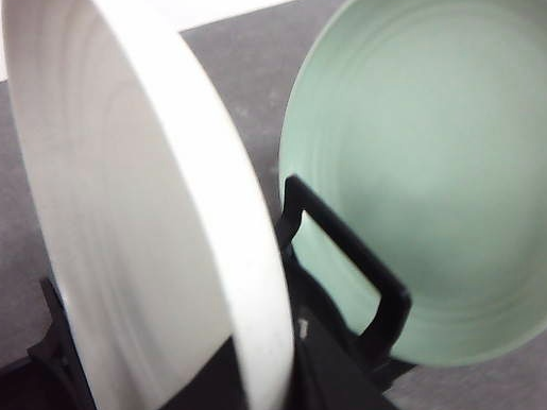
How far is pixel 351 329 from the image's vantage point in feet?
0.92

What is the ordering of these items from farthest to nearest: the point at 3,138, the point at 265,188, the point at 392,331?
the point at 3,138 → the point at 265,188 → the point at 392,331

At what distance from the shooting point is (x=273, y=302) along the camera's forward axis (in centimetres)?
9.5

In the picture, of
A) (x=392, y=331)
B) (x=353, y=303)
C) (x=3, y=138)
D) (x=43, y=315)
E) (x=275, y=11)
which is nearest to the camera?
(x=392, y=331)

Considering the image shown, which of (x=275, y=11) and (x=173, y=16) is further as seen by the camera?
(x=275, y=11)

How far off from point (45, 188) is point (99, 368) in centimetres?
9.5

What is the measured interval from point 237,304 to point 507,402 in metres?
0.25

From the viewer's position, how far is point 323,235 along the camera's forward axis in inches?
12.04

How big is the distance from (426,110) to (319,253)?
108 mm

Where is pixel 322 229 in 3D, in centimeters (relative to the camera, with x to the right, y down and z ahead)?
(2.8, 1.4, 27.6)

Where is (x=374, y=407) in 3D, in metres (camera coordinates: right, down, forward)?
(0.017, 0.034, 0.082)

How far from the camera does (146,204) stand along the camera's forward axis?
187 mm

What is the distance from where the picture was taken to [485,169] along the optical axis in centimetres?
24.5

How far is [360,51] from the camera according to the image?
0.30 metres

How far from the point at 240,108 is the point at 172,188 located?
0.33m

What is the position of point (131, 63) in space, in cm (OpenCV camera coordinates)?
(-2.5, -2.5, 8.5)

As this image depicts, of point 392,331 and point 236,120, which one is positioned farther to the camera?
point 236,120

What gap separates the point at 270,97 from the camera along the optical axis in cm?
49.6

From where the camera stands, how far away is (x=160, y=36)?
0.10 metres

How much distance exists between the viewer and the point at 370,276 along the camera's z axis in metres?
0.25

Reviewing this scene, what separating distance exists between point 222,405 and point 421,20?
9.64 inches

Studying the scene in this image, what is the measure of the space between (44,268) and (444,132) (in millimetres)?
281

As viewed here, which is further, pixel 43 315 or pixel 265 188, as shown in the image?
pixel 265 188
